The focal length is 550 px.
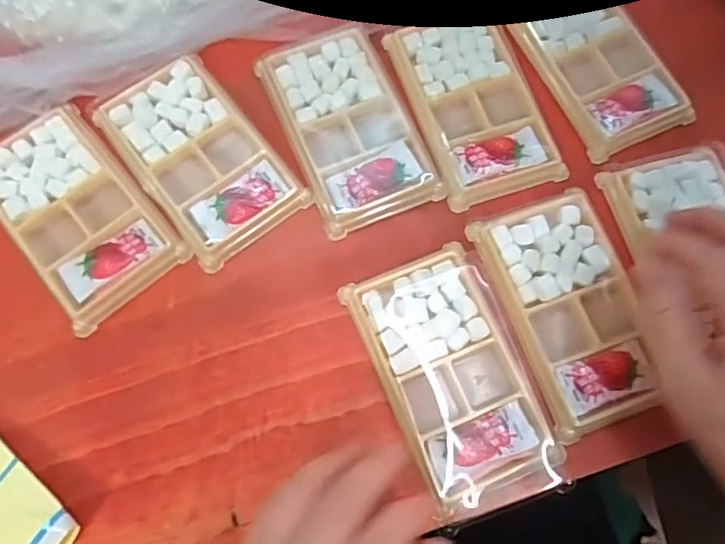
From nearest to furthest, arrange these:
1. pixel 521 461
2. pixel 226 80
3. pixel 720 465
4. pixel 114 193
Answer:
pixel 720 465 → pixel 521 461 → pixel 114 193 → pixel 226 80

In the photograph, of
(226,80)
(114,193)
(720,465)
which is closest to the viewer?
(720,465)

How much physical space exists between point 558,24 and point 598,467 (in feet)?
0.951

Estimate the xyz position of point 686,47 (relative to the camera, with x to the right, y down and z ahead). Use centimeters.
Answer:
(23.1, -16.0, 39.6)

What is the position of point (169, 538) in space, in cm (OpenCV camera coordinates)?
(-10.2, 14.2, 29.5)

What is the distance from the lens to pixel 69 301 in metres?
0.319

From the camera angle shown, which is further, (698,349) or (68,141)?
(68,141)

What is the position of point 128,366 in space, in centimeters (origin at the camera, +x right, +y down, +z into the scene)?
(-13.5, 5.5, 32.1)

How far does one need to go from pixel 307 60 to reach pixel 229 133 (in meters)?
0.074

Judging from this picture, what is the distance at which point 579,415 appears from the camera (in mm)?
310

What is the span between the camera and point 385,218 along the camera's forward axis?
1.158 ft

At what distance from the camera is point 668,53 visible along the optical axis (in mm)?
397

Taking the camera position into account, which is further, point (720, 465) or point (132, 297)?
point (132, 297)

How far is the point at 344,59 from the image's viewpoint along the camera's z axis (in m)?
0.374

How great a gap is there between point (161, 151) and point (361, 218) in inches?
5.28

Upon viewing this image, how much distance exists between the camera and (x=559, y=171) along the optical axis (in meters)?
0.357

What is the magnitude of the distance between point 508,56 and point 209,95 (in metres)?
0.202

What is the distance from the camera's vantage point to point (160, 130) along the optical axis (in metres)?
0.356

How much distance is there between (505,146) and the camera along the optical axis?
1.165 feet

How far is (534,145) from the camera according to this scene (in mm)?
356

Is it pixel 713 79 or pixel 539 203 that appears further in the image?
pixel 713 79

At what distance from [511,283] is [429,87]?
142 millimetres

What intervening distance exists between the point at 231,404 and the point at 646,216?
0.276 meters
